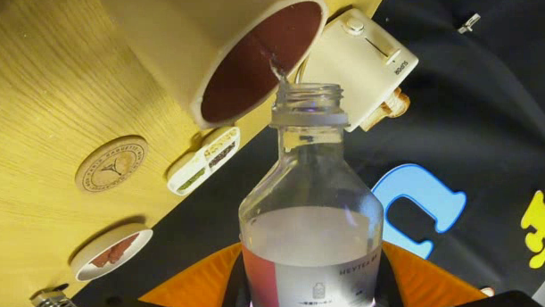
Which is nearer to us in this shot, the round coaster at x=111, y=165 or the cup at x=211, y=24? Use a full sentence.
Of the cup at x=211, y=24 and the round coaster at x=111, y=165, the one nearer the lens is the cup.
The spot at x=80, y=130 or the bottle at x=310, y=253: which one is nearer the camera? Use a full sentence.
Weighing the spot at x=80, y=130 against the bottle at x=310, y=253 for camera distance, the nearer is the bottle at x=310, y=253.
Say which is more distant from the camera: the spot at x=326, y=77 or the spot at x=485, y=303. Use a full sentence.
For the spot at x=326, y=77 versus the spot at x=485, y=303, the deeper object is the spot at x=326, y=77.
What is the depth value of the spot at x=143, y=0? Give it in mm. Use a full sentence.
The image puts the spot at x=143, y=0 at a depth of 92 millimeters.
What's the depth to the spot at x=236, y=133? Give it in mm. Use a full sentence.
The spot at x=236, y=133 sits 471 millimeters from the camera.
The spot at x=496, y=209 or the spot at x=383, y=45, farther from camera? Use a full sentence.
Between the spot at x=496, y=209 and the spot at x=383, y=45, the more distant from the lens is the spot at x=496, y=209.
